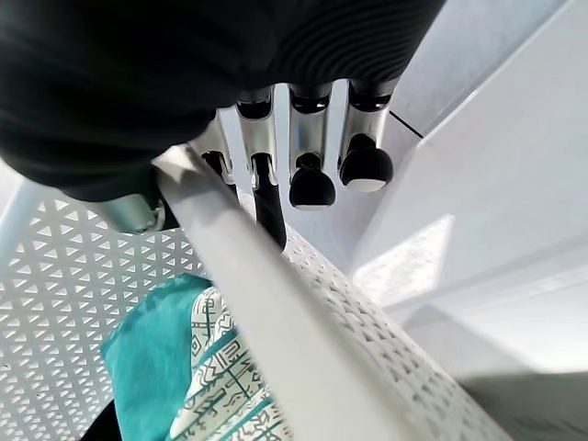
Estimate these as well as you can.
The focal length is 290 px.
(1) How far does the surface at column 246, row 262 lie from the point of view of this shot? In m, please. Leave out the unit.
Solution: 0.08
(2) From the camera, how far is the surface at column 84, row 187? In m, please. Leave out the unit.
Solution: 0.08
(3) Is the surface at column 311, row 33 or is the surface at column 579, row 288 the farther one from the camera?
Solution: surface at column 579, row 288
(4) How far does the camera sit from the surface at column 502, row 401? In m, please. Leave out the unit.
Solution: 0.15
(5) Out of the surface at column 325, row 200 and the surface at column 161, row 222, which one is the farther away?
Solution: surface at column 325, row 200
